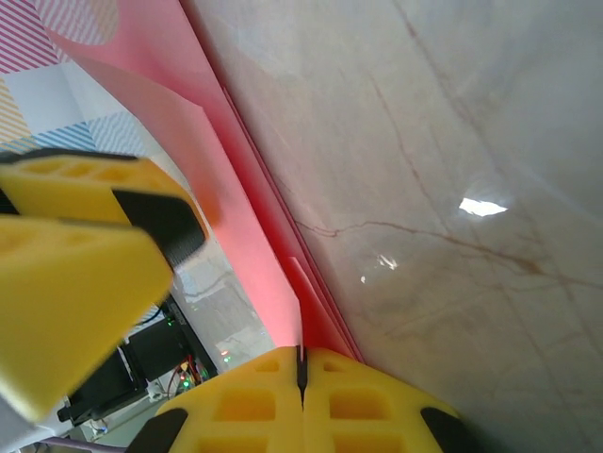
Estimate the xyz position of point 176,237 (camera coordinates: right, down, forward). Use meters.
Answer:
(-0.033, 0.003, 0.101)

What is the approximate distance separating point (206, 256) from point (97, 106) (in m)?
0.23

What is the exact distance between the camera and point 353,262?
0.230 ft

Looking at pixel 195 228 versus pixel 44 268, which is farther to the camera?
pixel 195 228

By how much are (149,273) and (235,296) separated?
0.09m

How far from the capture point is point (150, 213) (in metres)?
0.10

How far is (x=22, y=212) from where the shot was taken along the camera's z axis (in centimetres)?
10.8

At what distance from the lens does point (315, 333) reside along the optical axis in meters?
0.09

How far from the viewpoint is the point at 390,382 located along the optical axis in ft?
0.23

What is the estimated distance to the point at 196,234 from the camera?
0.10 m

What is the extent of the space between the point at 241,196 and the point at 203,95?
0.089ft

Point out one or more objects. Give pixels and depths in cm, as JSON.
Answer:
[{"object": "pink paper", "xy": [236, 179], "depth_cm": 9.3}]

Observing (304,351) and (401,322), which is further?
(304,351)

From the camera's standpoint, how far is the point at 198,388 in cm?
7.0

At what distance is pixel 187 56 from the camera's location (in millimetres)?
92

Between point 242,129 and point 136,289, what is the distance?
42 mm

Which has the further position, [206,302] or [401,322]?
[206,302]

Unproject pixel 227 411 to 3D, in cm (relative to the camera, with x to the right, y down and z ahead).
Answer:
(-1.3, 3.5, 7.0)
